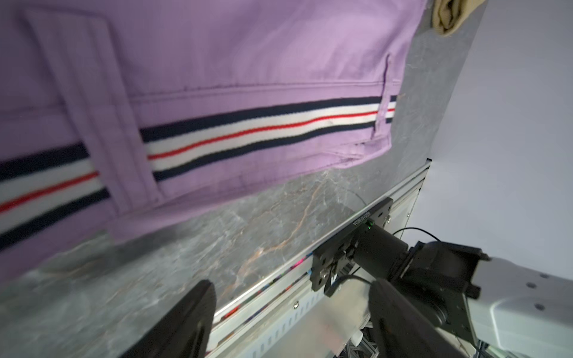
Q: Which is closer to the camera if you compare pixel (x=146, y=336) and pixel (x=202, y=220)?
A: pixel (x=146, y=336)
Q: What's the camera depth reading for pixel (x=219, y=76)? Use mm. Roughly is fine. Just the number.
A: 83
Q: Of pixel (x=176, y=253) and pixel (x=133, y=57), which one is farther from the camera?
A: pixel (x=176, y=253)
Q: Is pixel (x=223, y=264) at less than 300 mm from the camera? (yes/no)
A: yes
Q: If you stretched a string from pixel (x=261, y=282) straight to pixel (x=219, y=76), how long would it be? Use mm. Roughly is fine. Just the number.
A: 166
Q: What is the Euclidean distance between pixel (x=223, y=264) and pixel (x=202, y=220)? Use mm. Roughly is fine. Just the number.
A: 42
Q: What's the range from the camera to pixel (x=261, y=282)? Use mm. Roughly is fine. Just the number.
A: 185
